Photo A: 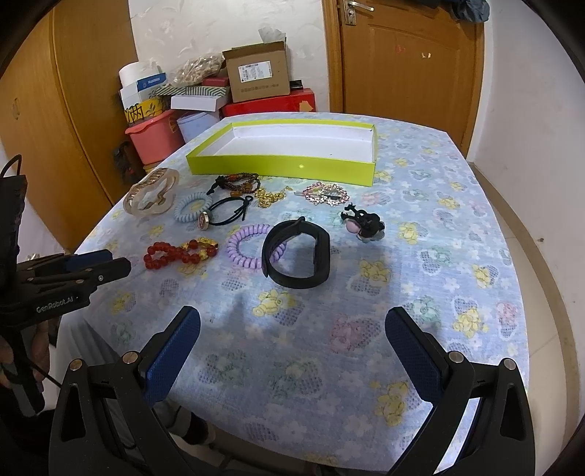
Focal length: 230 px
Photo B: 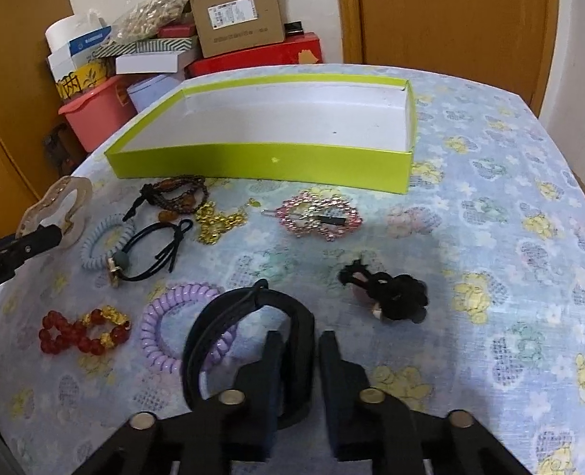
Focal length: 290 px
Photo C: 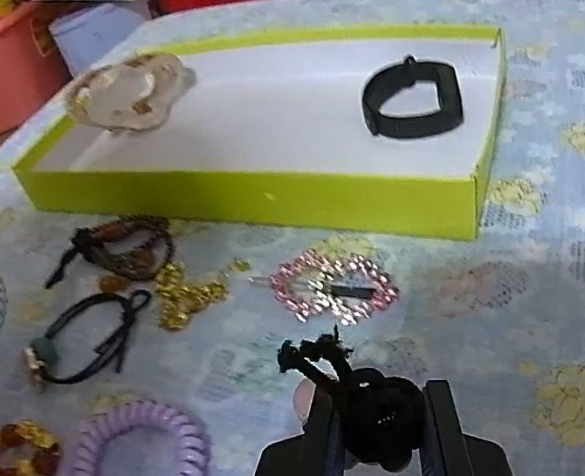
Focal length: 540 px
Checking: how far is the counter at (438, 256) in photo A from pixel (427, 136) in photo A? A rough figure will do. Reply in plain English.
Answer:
I get 337 mm.
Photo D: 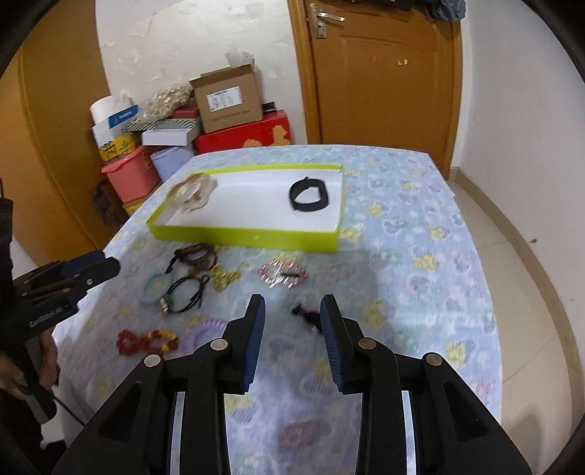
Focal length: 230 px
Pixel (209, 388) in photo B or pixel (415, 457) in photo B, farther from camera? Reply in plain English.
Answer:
Pixel (209, 388) in photo B is more distant.
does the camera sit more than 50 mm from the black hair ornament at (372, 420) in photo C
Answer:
yes
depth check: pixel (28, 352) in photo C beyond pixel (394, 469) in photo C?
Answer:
yes
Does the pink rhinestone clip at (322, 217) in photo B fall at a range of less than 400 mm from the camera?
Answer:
yes
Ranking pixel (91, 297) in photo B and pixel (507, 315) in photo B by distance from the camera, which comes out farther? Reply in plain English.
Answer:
pixel (91, 297) in photo B
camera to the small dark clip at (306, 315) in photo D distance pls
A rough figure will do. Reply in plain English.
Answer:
The depth is 197 mm.
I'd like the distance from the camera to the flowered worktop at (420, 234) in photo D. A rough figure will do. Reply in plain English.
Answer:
Approximately 245 mm.
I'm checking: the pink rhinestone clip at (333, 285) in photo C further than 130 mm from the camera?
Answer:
yes
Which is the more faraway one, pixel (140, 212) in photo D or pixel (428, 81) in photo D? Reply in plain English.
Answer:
Pixel (428, 81) in photo D is the more distant one.
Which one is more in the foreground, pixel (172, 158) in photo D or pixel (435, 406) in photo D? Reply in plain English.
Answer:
That would be pixel (435, 406) in photo D.
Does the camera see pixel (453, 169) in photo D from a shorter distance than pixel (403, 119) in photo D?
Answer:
no
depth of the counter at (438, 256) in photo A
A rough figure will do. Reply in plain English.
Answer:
179 mm.
